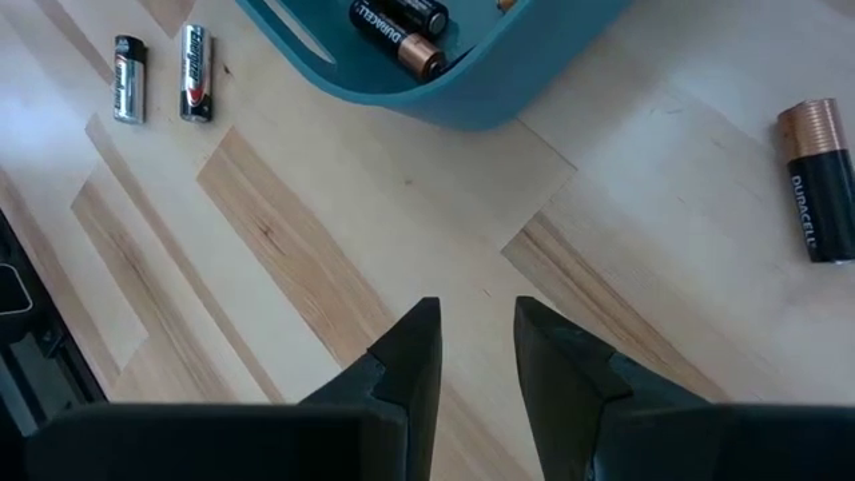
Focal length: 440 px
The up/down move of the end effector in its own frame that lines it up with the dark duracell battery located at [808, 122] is 4 cm up.
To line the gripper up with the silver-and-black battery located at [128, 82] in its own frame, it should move 19 cm left and 6 cm up.
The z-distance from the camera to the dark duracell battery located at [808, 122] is 13 cm.
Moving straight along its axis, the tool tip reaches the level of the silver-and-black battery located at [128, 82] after 17 cm.
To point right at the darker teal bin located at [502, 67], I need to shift 1 cm right and 6 cm up.
